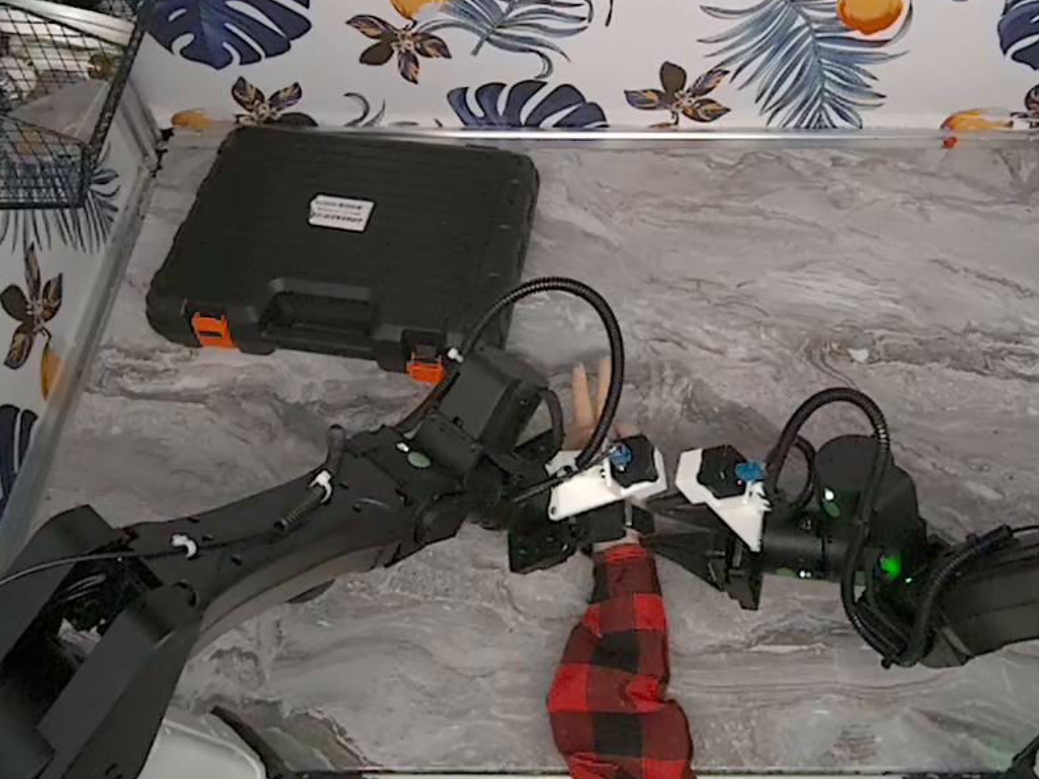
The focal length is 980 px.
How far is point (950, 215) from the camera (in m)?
1.170
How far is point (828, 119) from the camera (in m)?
1.272
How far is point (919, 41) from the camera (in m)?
1.171
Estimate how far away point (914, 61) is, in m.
1.193
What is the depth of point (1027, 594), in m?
0.583
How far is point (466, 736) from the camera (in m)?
0.809
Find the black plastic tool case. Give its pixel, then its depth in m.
(379, 242), 1.067 m
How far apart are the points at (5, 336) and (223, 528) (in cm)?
61.5
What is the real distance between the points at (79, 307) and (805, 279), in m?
0.828
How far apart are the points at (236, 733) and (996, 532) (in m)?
0.524
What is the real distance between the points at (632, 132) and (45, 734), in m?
0.985
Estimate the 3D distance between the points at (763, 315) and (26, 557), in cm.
77.5
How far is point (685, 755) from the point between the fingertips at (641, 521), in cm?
18.2
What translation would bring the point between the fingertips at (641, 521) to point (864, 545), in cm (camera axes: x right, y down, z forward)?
15.0, -2.1, -13.5
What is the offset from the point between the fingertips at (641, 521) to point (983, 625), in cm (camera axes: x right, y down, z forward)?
20.3, 0.8, -21.2
